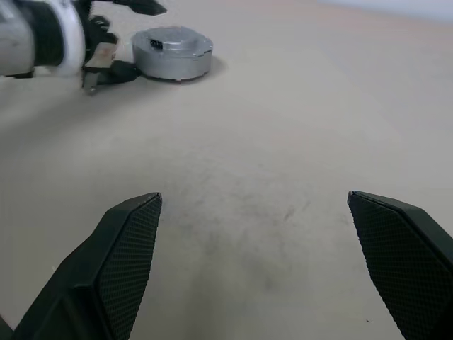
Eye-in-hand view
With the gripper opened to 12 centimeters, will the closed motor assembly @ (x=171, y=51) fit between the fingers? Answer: Yes
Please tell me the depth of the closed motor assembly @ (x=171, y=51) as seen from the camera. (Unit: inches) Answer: Approx. 11.4 inches
